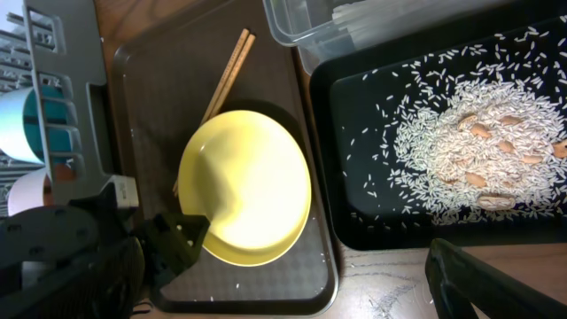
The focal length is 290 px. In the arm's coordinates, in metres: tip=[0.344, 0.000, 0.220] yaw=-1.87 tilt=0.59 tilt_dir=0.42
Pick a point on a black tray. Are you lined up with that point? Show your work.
Black tray: at (345, 97)
Going straight down, the gripper lands at: (369, 193)
Error right in the image ~ -0.025 m
Error up in the image ~ 0.104 m
Image right, in the arm's axes = (cos(yaw), sin(yaw)) = (cos(-1.87), sin(-1.87)) = (-0.295, -0.956)
Image up, in the arm's axes = (-sin(yaw), cos(yaw)) = (0.956, -0.295)
Move = error right * image right + error up * image up = -0.025 * (-0.295, -0.956) + 0.104 * (0.956, -0.295) = (0.107, -0.007) m
Goal = tip + move = (0.344, 0.000) + (0.107, -0.007) = (0.451, -0.007) m
Length of the move = sqrt(0.107**2 + (-0.007)**2) = 0.107 m
Lined up (within 0.02 m)? 0.107 >= 0.02, so no
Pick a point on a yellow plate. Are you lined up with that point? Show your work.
Yellow plate: at (243, 178)
Going straight down, the gripper lands at: (369, 193)
Error right in the image ~ -0.152 m
Error up in the image ~ 0.012 m
Image right, in the arm's axes = (cos(yaw), sin(yaw)) = (cos(-1.87), sin(-1.87)) = (-0.295, -0.956)
Image up, in the arm's axes = (-sin(yaw), cos(yaw)) = (0.956, -0.295)
Move = error right * image right + error up * image up = -0.152 * (-0.295, -0.956) + 0.012 * (0.956, -0.295) = (0.056, 0.142) m
Goal = tip + move = (0.344, 0.000) + (0.056, 0.142) = (0.400, 0.142) m
Length of the move = sqrt(0.056**2 + 0.142**2) = 0.153 m
Lined up (within 0.02 m)? 0.153 >= 0.02, so no
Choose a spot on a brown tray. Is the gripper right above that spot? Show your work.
Brown tray: at (168, 66)
Going straight down, the gripper lands at: (369, 193)
Error right in the image ~ -0.283 m
Error up in the image ~ 0.170 m
Image right, in the arm's axes = (cos(yaw), sin(yaw)) = (cos(-1.87), sin(-1.87)) = (-0.295, -0.956)
Image up, in the arm's axes = (-sin(yaw), cos(yaw)) = (0.956, -0.295)
Move = error right * image right + error up * image up = -0.283 * (-0.295, -0.956) + 0.170 * (0.956, -0.295) = (0.246, 0.220) m
Goal = tip + move = (0.344, 0.000) + (0.246, 0.220) = (0.590, 0.220) m
Length of the move = sqrt(0.246**2 + 0.220**2) = 0.330 m
Lined up (within 0.02 m)? 0.330 >= 0.02, so no
